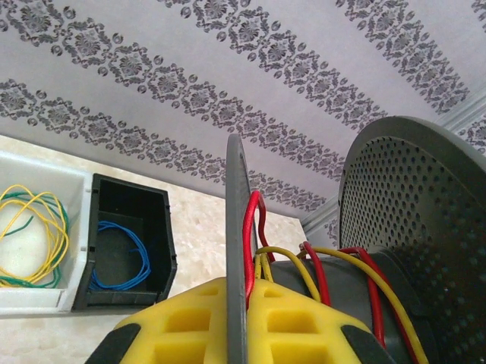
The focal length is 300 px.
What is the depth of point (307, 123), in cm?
60.5
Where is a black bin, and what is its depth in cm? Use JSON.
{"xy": [139, 208], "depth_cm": 50.5}
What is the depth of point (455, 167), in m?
0.088
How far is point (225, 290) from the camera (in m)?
0.080
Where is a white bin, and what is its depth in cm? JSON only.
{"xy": [68, 183], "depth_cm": 41.6}
